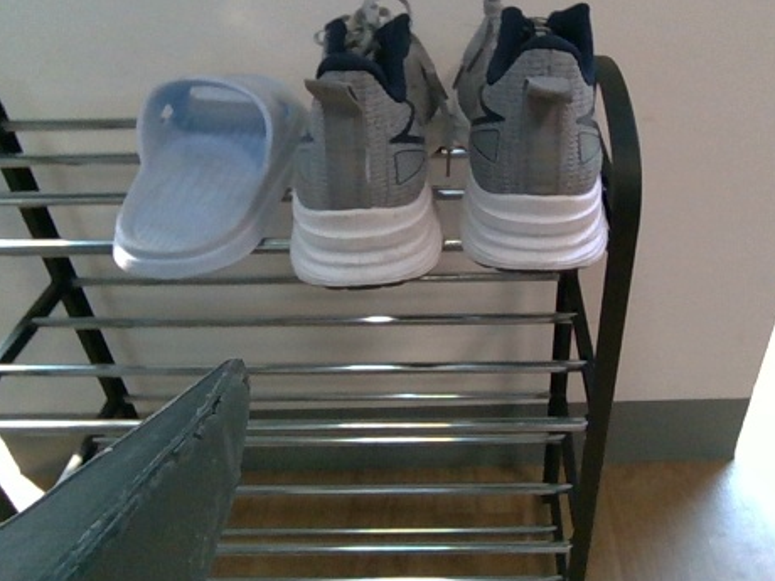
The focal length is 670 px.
does the gripper need to shift right to line up with the shoe rack @ [617, 245] Answer: yes
How far must the end effector move forward until its tips are level with the shoe rack @ [617, 245] in centimetres? A rough figure will do. Answer: roughly 22cm
